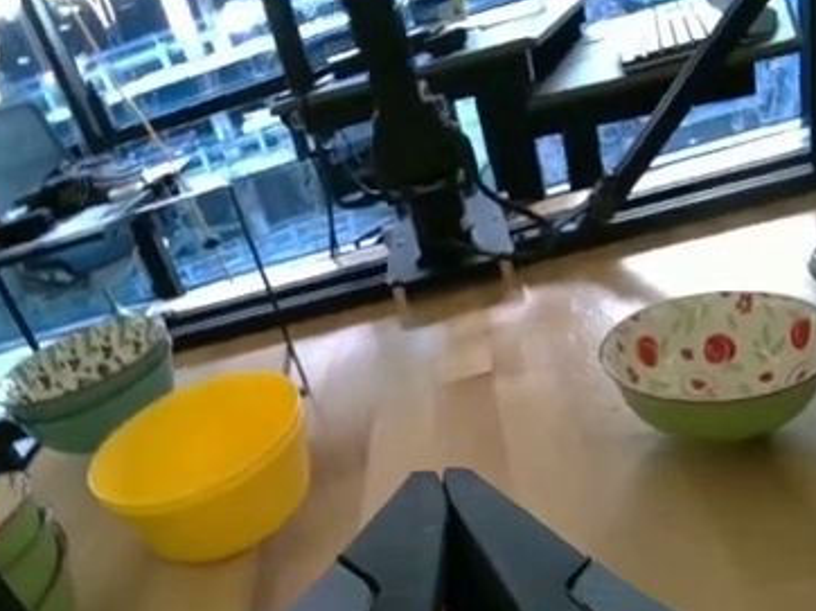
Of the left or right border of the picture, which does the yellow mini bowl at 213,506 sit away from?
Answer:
Right.
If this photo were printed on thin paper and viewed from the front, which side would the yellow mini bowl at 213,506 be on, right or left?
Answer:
Left.
